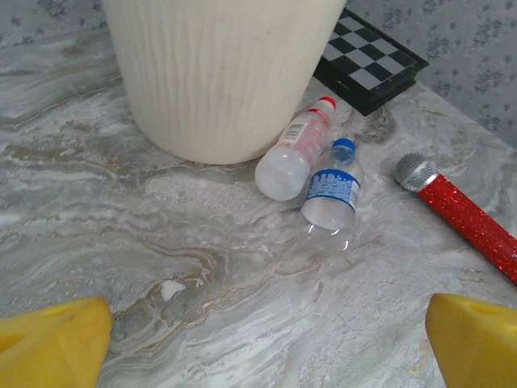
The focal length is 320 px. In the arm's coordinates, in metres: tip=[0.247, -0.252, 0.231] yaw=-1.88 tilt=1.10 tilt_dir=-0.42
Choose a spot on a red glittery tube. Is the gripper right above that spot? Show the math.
Red glittery tube: pixel (487, 236)
Spot straight below the gripper: (214, 387)
Offset right in the picture ~ 0.307 m
Offset up in the picture ~ 0.158 m
Picture right, in the arm's axes = (cos(yaw), sin(yaw)) = (cos(-1.88), sin(-1.88)) = (-0.304, -0.953)
Picture up, in the arm's axes = (-sin(yaw), cos(yaw)) = (0.953, -0.304)
Move = offset right * picture right + offset up * picture up = 0.307 * (-0.304, -0.953) + 0.158 * (0.953, -0.304) = (0.057, -0.341) m
Goal = tip + move = (0.247, -0.252) + (0.057, -0.341) = (0.304, -0.593) m
Distance to move = sqrt(0.057**2 + (-0.341)**2) = 0.346 m
Lined up (within 0.02 m)? 0.346 >= 0.02, so no
